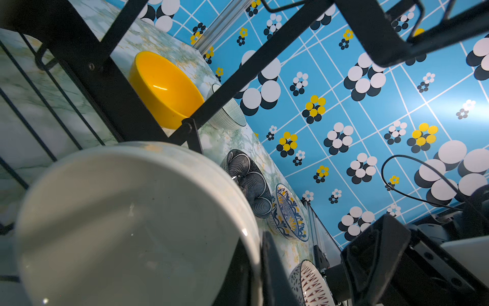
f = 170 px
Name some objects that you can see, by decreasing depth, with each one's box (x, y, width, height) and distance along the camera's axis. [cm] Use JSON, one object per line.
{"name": "blue yellow patterned bowl", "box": [267, 184, 42, 57], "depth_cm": 39.6}
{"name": "black patterned bowl", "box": [221, 149, 51, 70], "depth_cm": 32.1}
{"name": "yellow bowl", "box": [129, 52, 76, 77], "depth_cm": 29.4}
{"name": "black metal dish rack", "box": [0, 0, 489, 305], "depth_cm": 16.0}

